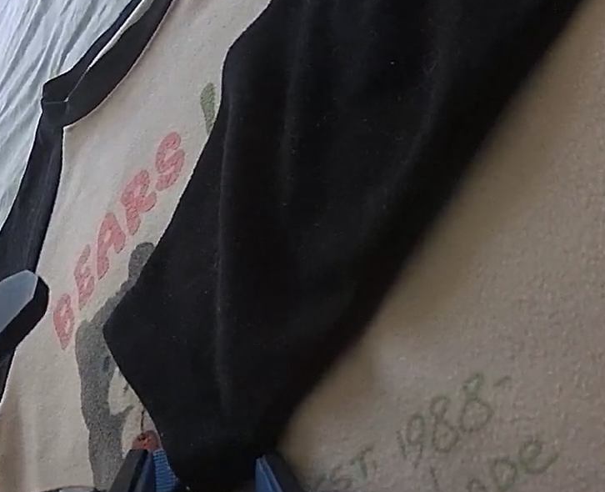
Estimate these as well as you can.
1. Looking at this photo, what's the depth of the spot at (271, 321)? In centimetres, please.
The spot at (271, 321) sits 15.8 centimetres from the camera.
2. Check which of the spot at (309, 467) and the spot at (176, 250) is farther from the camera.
Comparing the spot at (309, 467) with the spot at (176, 250), the object at greater depth is the spot at (176, 250).
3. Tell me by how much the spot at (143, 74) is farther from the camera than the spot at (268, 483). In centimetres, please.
The depth of the spot at (143, 74) exceeds that of the spot at (268, 483) by 16.1 centimetres.
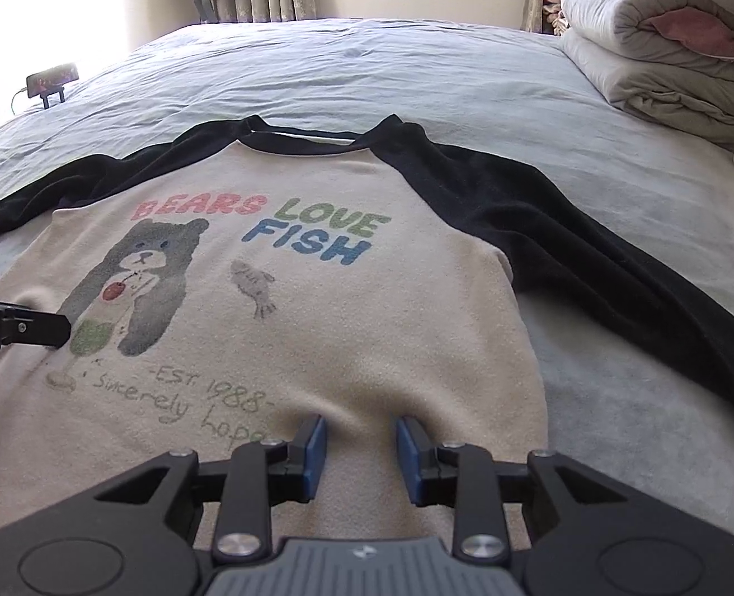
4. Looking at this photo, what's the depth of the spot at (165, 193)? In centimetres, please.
The spot at (165, 193) sits 30.7 centimetres from the camera.
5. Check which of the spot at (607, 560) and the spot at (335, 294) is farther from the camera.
Comparing the spot at (607, 560) with the spot at (335, 294), the object at greater depth is the spot at (335, 294).
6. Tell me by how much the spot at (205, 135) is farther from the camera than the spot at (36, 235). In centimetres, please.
The depth of the spot at (205, 135) exceeds that of the spot at (36, 235) by 7.7 centimetres.
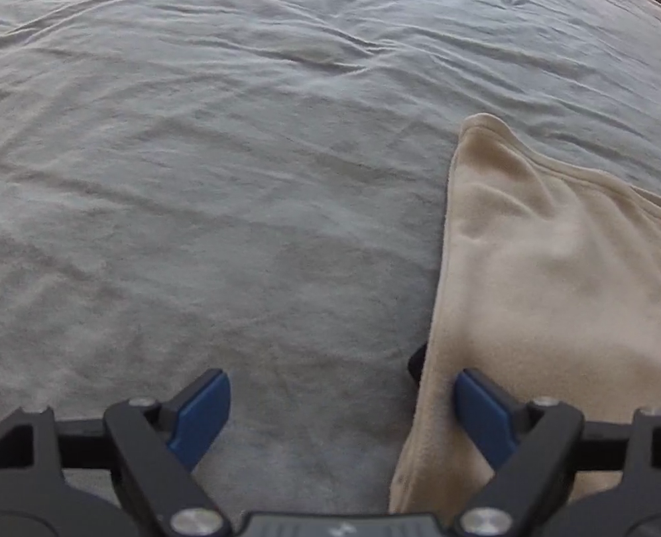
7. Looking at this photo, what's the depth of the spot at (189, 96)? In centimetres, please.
The spot at (189, 96) sits 28.9 centimetres from the camera.
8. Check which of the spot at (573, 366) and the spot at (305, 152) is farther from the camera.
Comparing the spot at (573, 366) with the spot at (305, 152), the object at greater depth is the spot at (305, 152).
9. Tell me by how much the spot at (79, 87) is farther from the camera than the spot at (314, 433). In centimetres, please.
The depth of the spot at (79, 87) exceeds that of the spot at (314, 433) by 11.6 centimetres.
